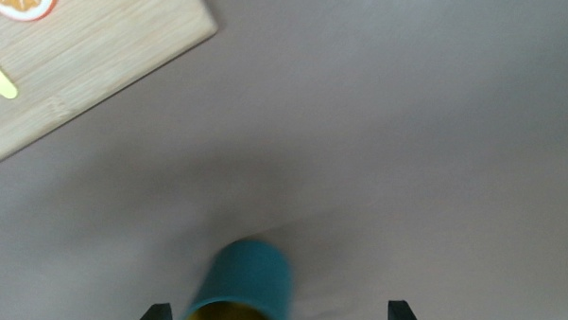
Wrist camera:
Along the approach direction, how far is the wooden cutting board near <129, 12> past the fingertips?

5 inches

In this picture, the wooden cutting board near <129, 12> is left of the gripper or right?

Left

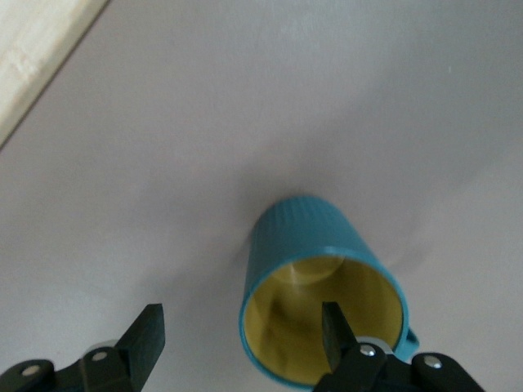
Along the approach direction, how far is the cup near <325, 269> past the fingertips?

3 inches

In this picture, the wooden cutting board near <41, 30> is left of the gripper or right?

Left

